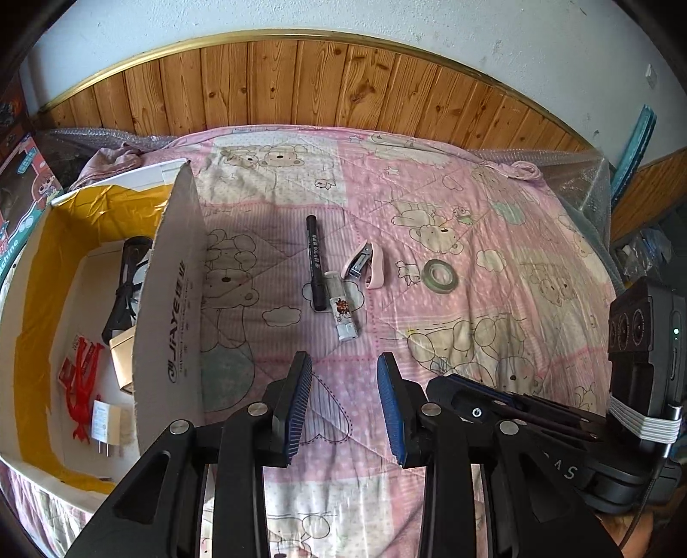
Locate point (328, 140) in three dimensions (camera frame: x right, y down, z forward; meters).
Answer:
(-0.030, -0.301, 0.467)

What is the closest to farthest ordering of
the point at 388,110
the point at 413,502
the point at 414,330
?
the point at 413,502 → the point at 414,330 → the point at 388,110

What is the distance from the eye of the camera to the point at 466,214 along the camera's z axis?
41.4 cm

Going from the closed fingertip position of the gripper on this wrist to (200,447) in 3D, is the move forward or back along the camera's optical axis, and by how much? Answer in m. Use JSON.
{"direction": "back", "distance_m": 0.068}

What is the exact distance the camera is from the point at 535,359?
284 millimetres

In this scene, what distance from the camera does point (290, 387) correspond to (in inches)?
3.62

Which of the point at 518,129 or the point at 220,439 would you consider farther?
the point at 518,129

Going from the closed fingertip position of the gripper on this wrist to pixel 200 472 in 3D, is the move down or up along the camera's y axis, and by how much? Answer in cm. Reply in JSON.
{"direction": "down", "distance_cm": 2.1}

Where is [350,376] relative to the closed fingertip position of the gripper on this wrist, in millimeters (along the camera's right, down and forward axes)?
(7, 48, 115)

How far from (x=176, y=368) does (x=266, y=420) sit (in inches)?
5.23

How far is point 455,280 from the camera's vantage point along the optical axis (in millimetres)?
324

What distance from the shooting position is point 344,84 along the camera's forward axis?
0.395 m

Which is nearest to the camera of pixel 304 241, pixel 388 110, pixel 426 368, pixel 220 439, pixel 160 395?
pixel 220 439

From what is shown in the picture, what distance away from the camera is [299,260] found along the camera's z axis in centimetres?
30.9

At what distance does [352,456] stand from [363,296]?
171mm

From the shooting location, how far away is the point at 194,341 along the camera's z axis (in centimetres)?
21.4

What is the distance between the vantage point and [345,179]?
0.407m

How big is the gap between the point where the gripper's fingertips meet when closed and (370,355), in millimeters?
137

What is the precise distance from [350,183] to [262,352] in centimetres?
29.2

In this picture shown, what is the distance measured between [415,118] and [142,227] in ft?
1.800

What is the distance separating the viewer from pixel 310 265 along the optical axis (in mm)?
307

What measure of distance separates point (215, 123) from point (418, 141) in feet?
1.455

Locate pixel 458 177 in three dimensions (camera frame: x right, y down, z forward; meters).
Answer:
(0.245, -0.240, 0.484)

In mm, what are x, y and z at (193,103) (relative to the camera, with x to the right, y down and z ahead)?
(-300, -375, 363)

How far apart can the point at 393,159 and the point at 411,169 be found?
0.044 metres

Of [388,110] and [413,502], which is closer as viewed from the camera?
[413,502]

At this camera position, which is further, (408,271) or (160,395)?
(408,271)
